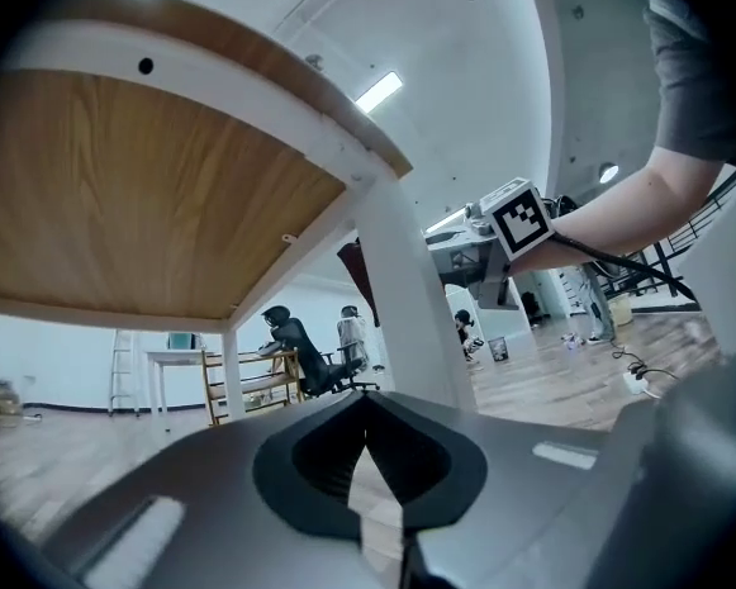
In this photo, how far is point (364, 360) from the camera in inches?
95.82

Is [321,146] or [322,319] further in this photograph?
[322,319]

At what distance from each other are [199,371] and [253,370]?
1.044 m

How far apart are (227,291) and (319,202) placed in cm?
35.9

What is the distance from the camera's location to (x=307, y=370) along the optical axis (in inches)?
58.32

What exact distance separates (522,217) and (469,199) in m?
5.613

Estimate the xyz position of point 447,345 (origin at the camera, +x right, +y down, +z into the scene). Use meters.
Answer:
(0.064, 0.040, 0.143)

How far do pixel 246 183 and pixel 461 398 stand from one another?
31.1cm

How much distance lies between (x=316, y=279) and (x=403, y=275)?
5139 millimetres

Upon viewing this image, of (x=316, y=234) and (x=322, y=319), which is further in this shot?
(x=322, y=319)

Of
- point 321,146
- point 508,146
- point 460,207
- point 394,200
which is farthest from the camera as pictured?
point 460,207

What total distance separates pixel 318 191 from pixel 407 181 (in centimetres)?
435.7

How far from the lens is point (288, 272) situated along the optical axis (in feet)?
1.074

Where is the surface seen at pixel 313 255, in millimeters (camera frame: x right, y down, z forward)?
(-86, -63, 293)

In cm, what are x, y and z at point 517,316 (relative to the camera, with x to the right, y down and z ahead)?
(344.8, 47.8, 377.0)

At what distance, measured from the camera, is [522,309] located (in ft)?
12.168

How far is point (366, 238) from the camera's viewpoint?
18.6 cm

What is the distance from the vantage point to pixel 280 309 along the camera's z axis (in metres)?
1.470

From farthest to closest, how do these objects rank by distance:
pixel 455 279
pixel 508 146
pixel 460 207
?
pixel 460 207, pixel 508 146, pixel 455 279

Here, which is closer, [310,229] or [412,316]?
[412,316]

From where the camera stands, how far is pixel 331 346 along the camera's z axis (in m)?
4.937

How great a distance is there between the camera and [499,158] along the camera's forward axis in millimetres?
3300

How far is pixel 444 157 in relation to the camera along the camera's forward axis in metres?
3.311
